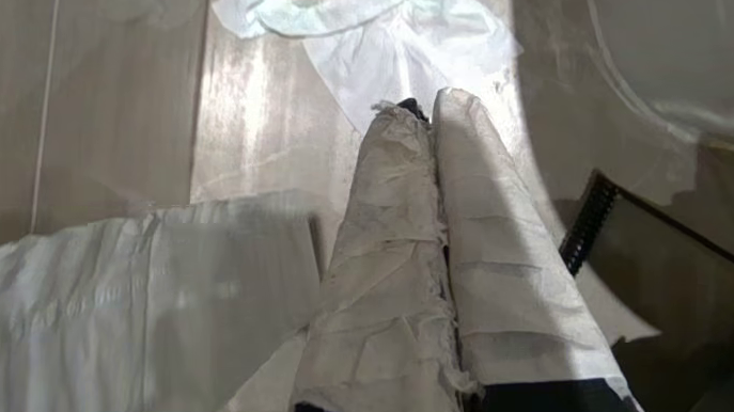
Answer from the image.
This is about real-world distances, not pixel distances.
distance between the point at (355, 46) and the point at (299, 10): 0.062 meters
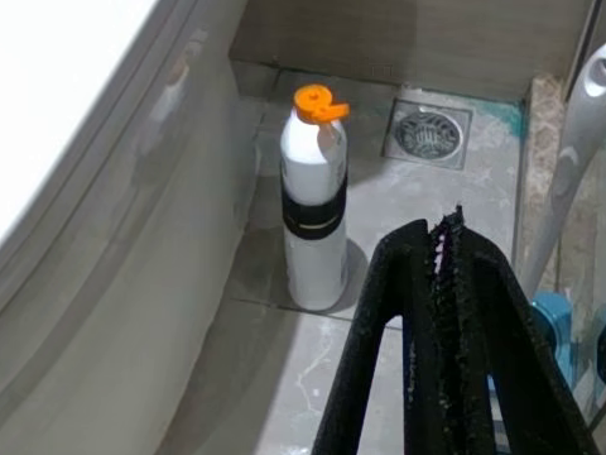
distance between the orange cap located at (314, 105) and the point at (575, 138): 0.231 meters
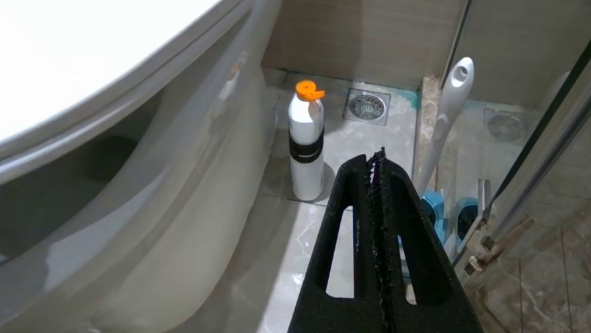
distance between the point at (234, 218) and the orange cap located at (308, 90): 0.266 meters
